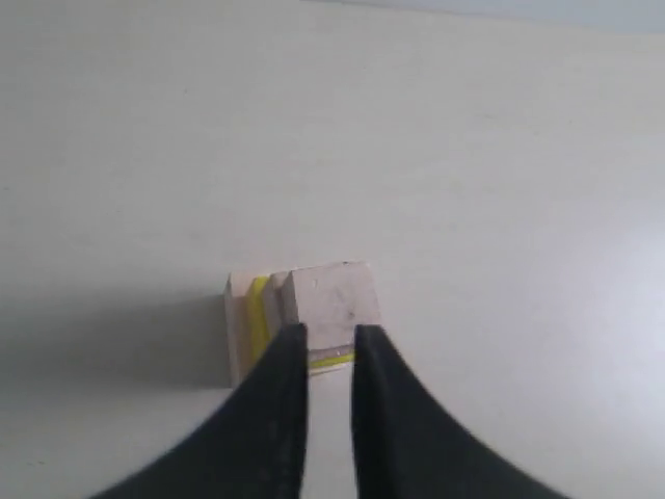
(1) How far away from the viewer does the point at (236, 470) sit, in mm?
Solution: 63 mm.
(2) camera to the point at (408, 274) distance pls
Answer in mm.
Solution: 510 mm.
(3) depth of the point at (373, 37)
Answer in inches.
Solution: 23.5 in.
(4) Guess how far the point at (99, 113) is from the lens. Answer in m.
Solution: 0.481 m.
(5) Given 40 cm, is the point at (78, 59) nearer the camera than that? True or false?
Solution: False.
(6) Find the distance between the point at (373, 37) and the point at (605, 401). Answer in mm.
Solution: 461 mm.
